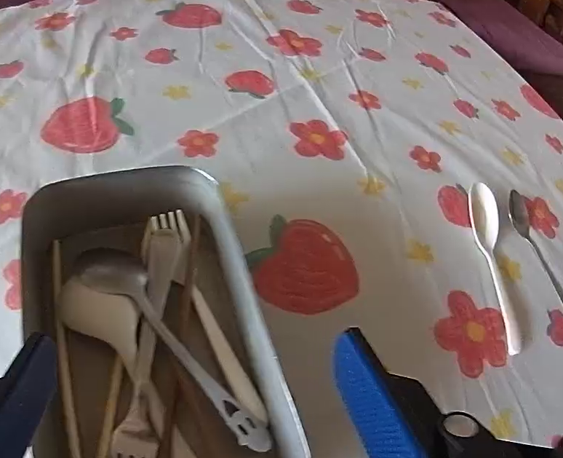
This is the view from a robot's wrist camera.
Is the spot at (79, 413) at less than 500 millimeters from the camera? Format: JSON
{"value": true}
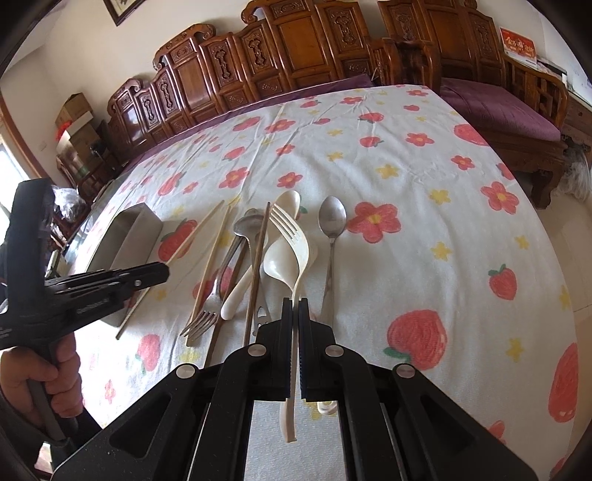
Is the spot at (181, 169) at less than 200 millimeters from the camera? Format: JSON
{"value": false}
